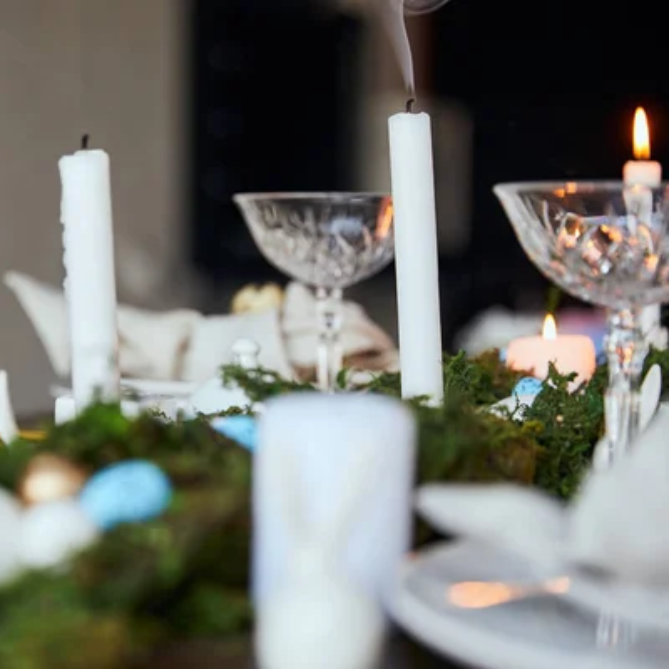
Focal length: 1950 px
The distance from the camera to the folded white napkin at [204, 335] comes out to 1.55 m.
